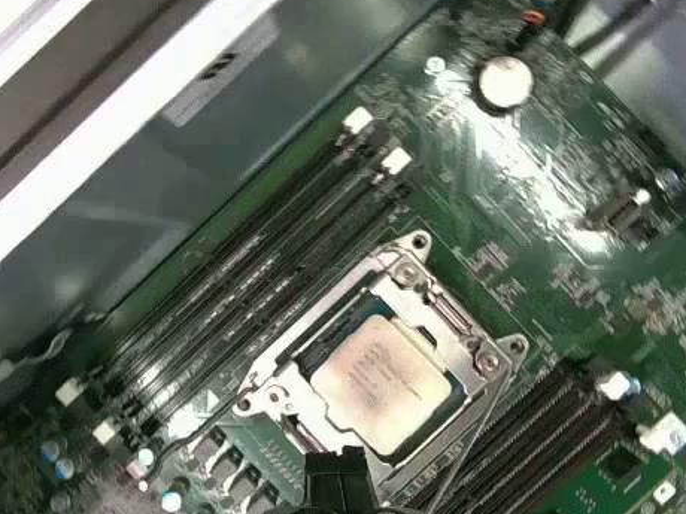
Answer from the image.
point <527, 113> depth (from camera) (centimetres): 23.7
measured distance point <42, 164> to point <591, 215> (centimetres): 20.7
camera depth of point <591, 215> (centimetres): 23.8
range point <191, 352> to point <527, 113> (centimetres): 16.2
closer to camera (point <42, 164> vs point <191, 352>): point <42, 164>
